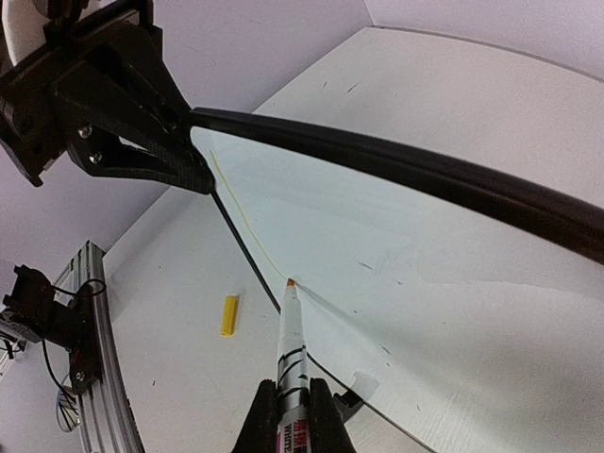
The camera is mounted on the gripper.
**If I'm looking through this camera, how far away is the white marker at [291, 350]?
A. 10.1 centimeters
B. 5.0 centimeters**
A

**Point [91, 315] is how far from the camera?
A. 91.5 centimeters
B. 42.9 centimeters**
B

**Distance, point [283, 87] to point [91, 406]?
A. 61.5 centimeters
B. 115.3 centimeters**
A

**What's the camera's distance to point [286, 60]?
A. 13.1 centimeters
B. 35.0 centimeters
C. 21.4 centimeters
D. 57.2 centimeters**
D

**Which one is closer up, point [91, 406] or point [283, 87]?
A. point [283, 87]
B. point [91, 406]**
B

